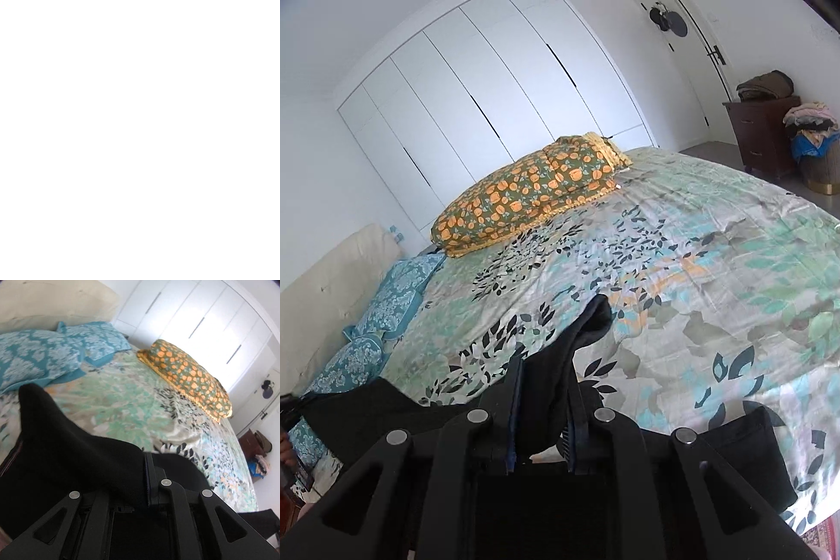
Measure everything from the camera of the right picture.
Input: Range to the spot at pixel (640, 127)?
Output: 195.8 centimeters
Input: How far is the orange-patterned pillow seen at (531, 194) away from the cover seen at (707, 280)?
Output: 81.0 centimeters
Input: i need the depth for the cover seen at (707, 280)
Output: 42.2 centimeters
Input: Distance from the spot at pixel (474, 163) to the spot at pixel (449, 86)?
Output: 77.5 centimeters
Input: How far into the scene is the orange-patterned pillow seen at (531, 194), counting from the camera?
Output: 104.7 centimeters
Input: Tell me how far into the scene the spot at pixel (738, 376) sits, measured from the camera.
Output: 26.2 centimeters
